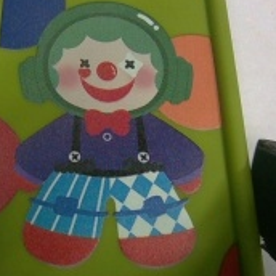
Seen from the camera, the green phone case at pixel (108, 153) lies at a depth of 8.6 centimeters.
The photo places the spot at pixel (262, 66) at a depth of 12.3 centimeters.
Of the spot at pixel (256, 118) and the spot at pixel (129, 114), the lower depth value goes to the spot at pixel (129, 114).
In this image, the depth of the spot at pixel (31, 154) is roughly 8.2 centimeters.
